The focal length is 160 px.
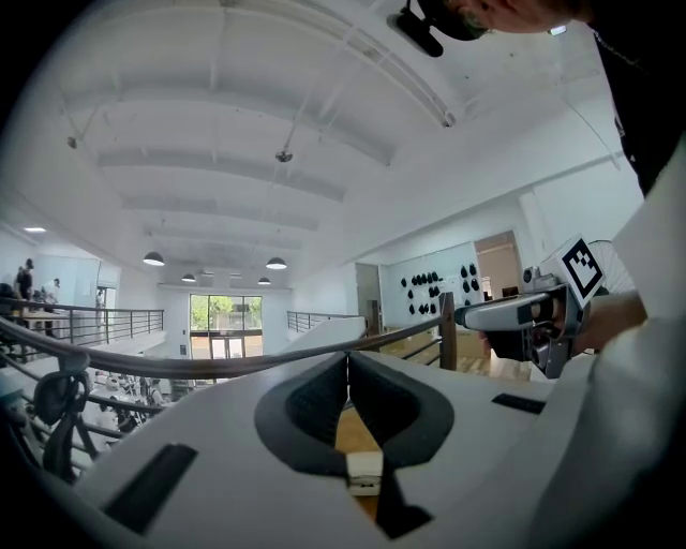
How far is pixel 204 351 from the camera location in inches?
197.61

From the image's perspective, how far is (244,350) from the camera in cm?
558.9

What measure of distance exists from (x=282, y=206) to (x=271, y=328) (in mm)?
4687

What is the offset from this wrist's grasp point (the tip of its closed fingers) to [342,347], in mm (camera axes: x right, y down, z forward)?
(-23, 353, 728)

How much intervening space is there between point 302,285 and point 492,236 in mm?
5638

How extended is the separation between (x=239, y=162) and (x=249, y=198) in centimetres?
107.5

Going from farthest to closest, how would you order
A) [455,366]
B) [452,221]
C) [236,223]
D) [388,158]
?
1. [236,223]
2. [388,158]
3. [452,221]
4. [455,366]

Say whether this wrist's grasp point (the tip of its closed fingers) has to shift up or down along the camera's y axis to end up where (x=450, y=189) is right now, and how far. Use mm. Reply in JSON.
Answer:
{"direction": "up", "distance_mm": 1128}

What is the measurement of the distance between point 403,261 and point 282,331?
5.324 metres

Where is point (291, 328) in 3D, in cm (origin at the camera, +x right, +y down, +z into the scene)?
(-215.3, 218.6, 607.1)

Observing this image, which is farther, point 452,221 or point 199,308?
point 199,308

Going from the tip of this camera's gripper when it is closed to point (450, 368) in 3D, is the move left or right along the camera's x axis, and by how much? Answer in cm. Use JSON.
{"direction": "right", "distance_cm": 120.9}

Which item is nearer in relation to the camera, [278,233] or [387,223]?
[387,223]

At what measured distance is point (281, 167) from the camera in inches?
102.47

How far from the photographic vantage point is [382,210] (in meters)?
2.695

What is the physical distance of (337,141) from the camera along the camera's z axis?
75.76 inches

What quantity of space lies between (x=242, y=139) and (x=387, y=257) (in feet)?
13.438

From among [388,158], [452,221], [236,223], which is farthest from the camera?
[236,223]

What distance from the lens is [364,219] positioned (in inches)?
120.47

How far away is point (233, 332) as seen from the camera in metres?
5.502

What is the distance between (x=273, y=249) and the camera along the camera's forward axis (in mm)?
5556

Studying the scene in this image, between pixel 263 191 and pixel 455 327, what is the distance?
4.212 m

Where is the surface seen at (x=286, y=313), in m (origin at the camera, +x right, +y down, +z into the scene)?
(-2.420, 1.655, 6.381)

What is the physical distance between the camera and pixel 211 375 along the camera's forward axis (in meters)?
0.490

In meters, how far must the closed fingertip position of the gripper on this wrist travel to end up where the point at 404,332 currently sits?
1.161

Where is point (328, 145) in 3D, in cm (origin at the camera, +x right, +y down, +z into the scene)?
(-24.6, -189.6, 201.2)

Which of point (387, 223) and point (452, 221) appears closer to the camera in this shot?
point (452, 221)
